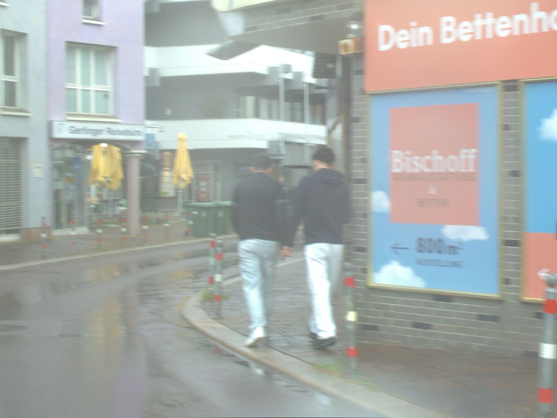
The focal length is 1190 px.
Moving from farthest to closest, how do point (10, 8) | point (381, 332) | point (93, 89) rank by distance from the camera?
point (93, 89) > point (10, 8) > point (381, 332)

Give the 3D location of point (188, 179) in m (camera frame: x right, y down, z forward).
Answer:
(-3.69, -1.19, 48.72)

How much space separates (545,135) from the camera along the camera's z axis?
9784mm

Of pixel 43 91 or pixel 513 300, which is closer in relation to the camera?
pixel 513 300

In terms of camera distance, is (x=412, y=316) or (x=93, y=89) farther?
(x=93, y=89)

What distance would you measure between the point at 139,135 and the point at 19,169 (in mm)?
5063

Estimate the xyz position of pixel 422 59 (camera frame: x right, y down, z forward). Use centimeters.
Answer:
(131, -135, 1081)

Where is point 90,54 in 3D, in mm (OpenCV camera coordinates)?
(-5554, -4539, 35330)

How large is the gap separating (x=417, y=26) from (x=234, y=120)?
4564cm

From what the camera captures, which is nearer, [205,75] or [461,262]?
[461,262]

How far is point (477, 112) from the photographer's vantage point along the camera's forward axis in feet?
34.0

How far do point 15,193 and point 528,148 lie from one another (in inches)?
951

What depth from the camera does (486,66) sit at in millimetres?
10211

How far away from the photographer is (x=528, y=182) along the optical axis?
9935mm

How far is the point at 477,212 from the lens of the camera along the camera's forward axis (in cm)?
1037

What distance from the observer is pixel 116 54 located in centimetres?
3616

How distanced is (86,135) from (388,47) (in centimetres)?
2461

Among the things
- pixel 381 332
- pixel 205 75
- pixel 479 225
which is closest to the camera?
pixel 479 225

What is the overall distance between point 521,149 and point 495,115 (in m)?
0.42

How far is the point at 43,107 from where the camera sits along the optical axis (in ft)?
108

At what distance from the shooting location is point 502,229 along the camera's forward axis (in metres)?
10.2

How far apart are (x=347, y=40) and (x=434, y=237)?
3299mm

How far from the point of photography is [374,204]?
11.3 metres
